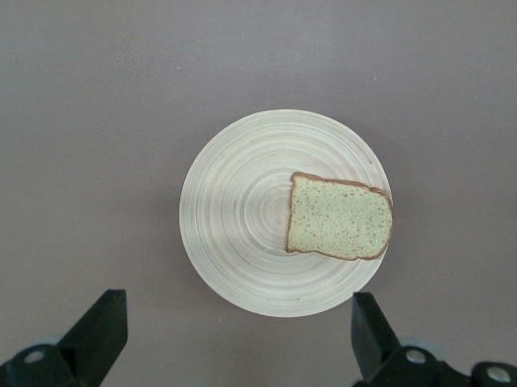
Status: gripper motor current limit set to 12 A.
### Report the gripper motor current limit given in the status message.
The gripper motor current limit is 12 A.

### Exercise: find the lateral displacement from the fingertips to the bread at (340,217).
Right: 0.112 m.

### Determine if the end effector, advanced 0.2 m along its pointing direction, would still be short of the bread at (340,217). Answer yes or no.
Yes.

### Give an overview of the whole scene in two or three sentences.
The view looks down on a plain grey surface with a round, cream-coloured plate marked by concentric rings. A single slice of bread with a brown crust lies toward the right side of the plate. Two dark gripper fingers reach in from the bottom corners, and nothing is held between them.

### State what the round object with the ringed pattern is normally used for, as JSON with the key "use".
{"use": "holding or serving food"}

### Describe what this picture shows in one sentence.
A slice of bread rests on a round, pale plate on a plain grey surface, with two black gripper fingers at the bottom of the view.

### Looking at this frame, how far are the fingertips from the plate at (242,229)?
About 0.398 m.

